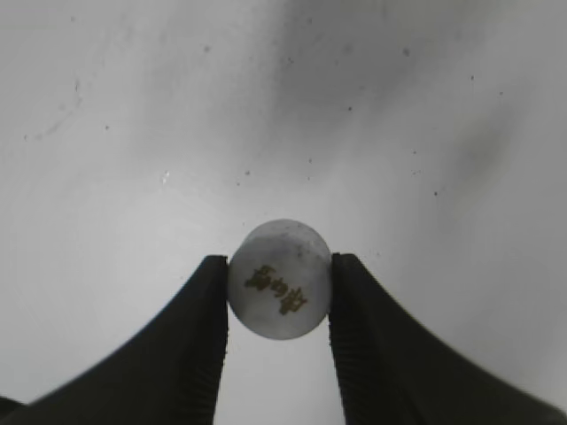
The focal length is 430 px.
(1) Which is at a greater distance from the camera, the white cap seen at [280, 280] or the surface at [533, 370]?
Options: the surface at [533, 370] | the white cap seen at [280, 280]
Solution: the surface at [533, 370]
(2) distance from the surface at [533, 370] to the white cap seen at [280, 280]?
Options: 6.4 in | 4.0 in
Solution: 6.4 in
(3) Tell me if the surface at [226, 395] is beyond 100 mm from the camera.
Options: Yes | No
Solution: Yes
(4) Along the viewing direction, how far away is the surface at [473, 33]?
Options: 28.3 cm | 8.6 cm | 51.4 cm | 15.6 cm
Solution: 15.6 cm
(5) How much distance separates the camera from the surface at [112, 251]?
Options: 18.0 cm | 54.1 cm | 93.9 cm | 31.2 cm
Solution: 18.0 cm
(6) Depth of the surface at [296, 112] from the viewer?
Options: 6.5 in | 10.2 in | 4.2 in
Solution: 6.5 in
